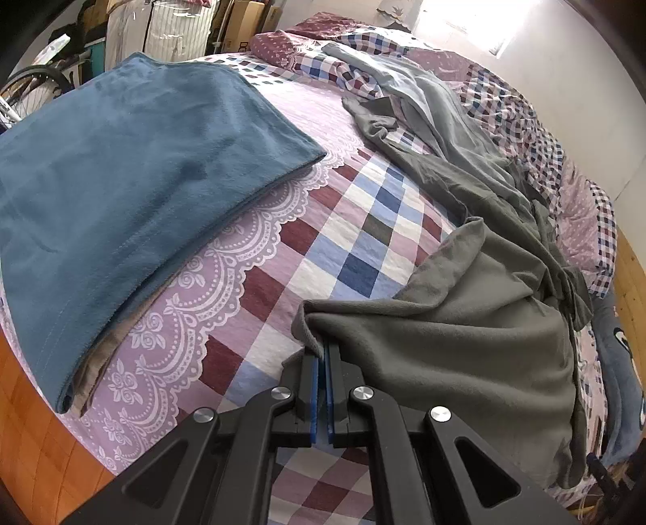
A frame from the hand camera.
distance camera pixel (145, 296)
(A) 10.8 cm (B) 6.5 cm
A
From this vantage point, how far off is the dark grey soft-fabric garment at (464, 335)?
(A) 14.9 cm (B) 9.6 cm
A
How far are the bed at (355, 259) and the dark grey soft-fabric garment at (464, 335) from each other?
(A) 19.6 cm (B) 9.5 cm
B
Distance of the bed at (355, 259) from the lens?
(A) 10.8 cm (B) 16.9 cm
B
